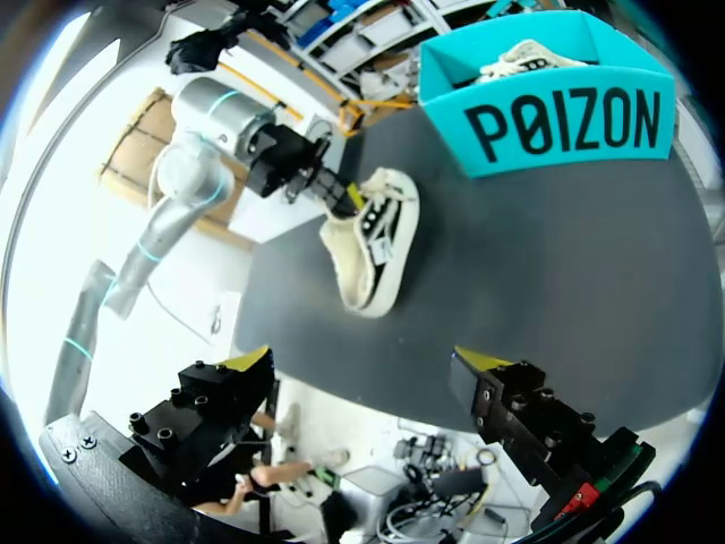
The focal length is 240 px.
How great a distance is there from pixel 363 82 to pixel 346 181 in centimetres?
245.0

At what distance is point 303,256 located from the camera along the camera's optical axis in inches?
22.96

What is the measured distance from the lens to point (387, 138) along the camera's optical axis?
529 mm

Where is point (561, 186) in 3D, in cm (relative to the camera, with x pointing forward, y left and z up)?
(22.9, -27.3, 11.1)

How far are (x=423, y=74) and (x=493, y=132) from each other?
14.6 centimetres

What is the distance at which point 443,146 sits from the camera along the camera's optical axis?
0.40 metres

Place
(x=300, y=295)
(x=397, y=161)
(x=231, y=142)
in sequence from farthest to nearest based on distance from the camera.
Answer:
(x=300, y=295) → (x=397, y=161) → (x=231, y=142)

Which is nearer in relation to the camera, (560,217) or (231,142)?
(560,217)

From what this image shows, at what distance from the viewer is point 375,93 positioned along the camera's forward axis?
2.01 metres

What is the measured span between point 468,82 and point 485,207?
13.07 inches

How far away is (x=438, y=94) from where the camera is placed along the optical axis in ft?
0.99

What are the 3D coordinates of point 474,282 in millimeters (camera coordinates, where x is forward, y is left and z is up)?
(285, -144, -19)

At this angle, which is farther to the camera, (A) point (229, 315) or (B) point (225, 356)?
(A) point (229, 315)

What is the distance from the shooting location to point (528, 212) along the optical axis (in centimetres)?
25.8

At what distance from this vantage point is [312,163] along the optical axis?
0.994 feet

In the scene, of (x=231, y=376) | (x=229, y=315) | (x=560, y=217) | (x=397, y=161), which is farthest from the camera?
(x=229, y=315)

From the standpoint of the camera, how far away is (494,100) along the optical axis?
19.2 centimetres

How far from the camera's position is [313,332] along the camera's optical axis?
1.507ft

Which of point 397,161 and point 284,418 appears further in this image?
point 284,418

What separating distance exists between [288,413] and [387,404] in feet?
4.84

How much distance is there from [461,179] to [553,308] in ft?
0.80

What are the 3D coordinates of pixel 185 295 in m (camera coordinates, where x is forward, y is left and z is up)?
(1.236, 1.137, -0.177)

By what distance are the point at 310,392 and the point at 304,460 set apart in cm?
53.9
